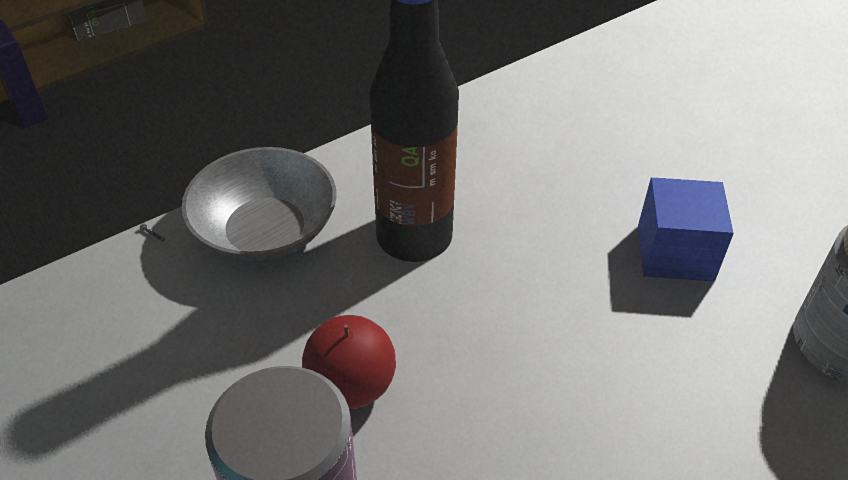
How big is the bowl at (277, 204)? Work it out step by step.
Real span ≈ 11.4 cm
Edges: (182, 204), (334, 204)
Apparent span = 334 − 182 = 152 px
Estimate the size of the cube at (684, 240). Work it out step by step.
Real span ≈ 7.3 cm
Edges: (682, 278), (689, 180)
Apparent span = √((689 − 682)² + (278 − 180)²) = 98 px
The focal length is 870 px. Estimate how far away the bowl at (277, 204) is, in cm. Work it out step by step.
Distance from the camera = focal length × real span / apparent span = 870 × 11.4 / 152 = 65.2 cm
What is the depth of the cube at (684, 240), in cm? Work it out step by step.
Distance from the camera = focal length × real span / apparent span = 870 × 7.3 / 98 = 64.8 cm
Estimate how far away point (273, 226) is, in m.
0.683
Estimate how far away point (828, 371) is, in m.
0.587
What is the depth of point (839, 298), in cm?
55.2
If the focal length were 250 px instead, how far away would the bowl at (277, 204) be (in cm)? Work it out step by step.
Distance from the camera = focal length × real span / apparent span = 250 × 11.4 / 152 = 18.8 cm
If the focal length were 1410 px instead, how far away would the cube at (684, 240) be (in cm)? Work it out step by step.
Distance from the camera = focal length × real span / apparent span = 1410 × 7.3 / 98 = 105.0 cm
